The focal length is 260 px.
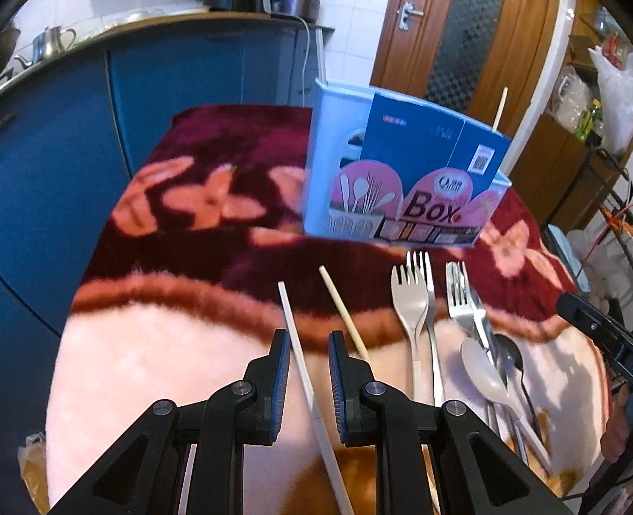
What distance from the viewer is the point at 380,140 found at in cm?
15.4

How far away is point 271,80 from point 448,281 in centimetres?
102.4

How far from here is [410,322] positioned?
0.534 ft

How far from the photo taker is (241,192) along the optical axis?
0.240m

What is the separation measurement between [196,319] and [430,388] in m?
0.155

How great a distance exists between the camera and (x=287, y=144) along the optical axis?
31.0cm

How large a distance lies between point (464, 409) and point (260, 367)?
7.2 cm

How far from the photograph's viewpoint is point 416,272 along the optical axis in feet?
0.636

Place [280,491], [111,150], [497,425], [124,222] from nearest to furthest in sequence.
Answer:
[280,491] < [497,425] < [124,222] < [111,150]

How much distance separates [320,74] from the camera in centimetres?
16.5

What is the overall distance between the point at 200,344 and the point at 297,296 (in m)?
0.069

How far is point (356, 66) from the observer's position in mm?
1154

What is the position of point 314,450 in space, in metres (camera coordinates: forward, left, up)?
(0.112, 0.000, -0.102)

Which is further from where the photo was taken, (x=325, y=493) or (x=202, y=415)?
(x=325, y=493)

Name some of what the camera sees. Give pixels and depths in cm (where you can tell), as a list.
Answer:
- pale blue utensil box [402,170]: 16.6 cm
- cluttered rack [606,107]
- white chopstick [300,361]: 14.2 cm
- wooden chopstick [345,310]: 16.3 cm
- white plastic fork [408,302]: 17.1 cm

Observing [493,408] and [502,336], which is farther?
[502,336]

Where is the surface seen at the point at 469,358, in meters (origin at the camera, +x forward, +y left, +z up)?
(0.138, -0.099, -0.064)

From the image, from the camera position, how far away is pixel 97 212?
0.415m
